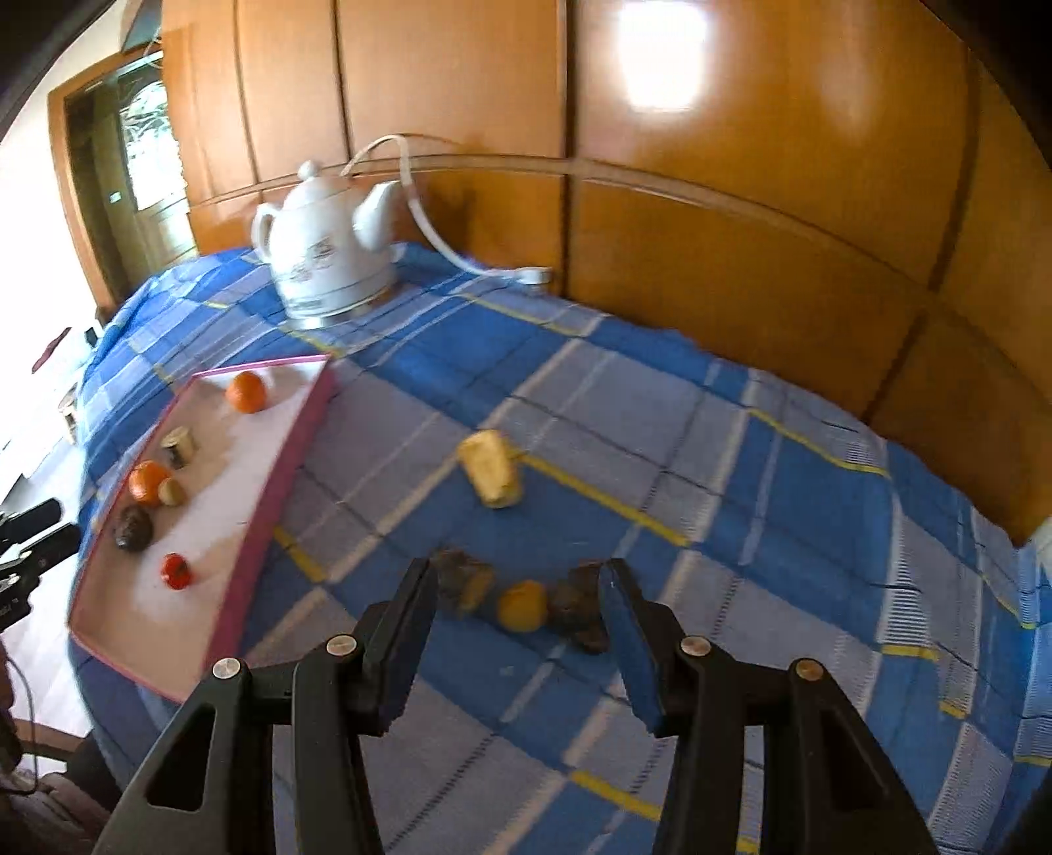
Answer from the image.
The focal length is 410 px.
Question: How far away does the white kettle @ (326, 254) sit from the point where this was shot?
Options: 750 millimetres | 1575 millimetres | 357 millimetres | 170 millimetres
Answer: 357 millimetres

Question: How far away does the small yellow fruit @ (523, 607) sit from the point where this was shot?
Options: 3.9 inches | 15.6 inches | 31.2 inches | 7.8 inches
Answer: 7.8 inches

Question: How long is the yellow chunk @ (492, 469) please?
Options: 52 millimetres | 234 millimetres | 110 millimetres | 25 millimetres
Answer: 52 millimetres

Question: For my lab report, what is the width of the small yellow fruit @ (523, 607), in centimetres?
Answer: 2.6 centimetres

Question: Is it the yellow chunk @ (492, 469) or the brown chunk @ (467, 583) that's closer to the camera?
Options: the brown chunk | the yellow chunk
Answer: the brown chunk

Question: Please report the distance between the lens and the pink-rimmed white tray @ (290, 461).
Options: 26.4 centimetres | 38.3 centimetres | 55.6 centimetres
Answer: 26.4 centimetres

